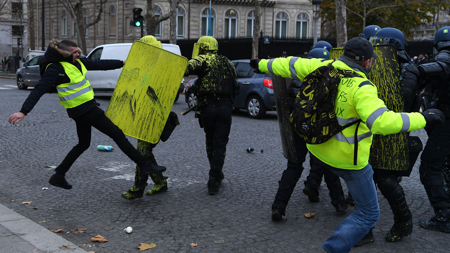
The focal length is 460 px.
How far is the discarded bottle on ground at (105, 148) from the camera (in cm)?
723.4
